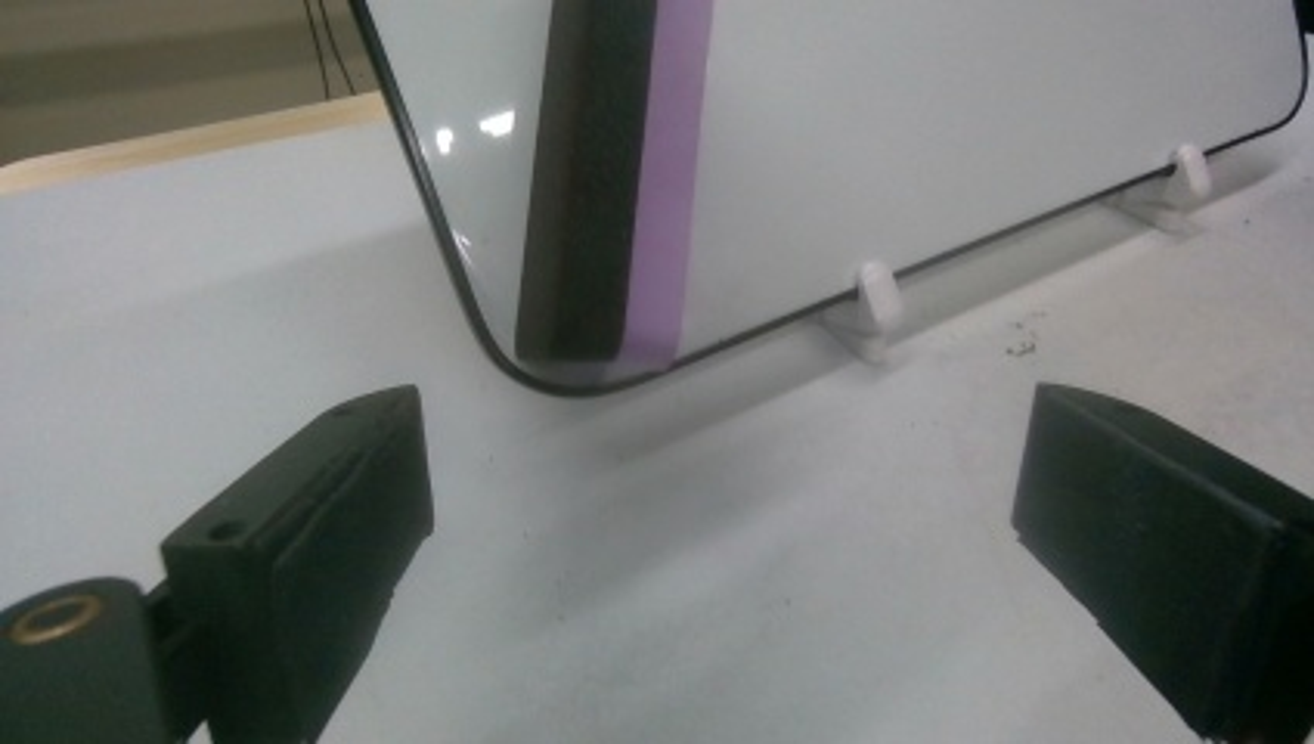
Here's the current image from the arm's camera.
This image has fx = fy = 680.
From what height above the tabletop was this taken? 16.6 cm
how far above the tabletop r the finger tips 8.0 cm
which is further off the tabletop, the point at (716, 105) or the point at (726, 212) the point at (716, 105)
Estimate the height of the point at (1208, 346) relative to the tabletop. 0.0 cm
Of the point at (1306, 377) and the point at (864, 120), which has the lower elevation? the point at (1306, 377)
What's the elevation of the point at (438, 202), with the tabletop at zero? 7.3 cm
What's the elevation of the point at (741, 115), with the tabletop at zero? 7.4 cm
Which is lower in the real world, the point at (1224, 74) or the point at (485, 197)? the point at (1224, 74)
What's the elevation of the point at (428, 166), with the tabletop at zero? 8.0 cm
